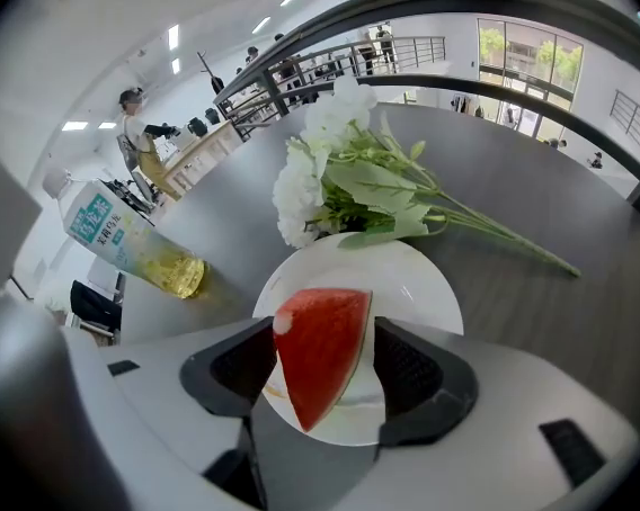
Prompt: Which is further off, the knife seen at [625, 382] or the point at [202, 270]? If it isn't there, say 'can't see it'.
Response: can't see it

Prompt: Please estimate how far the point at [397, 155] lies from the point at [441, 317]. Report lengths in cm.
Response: approx. 11.7 cm

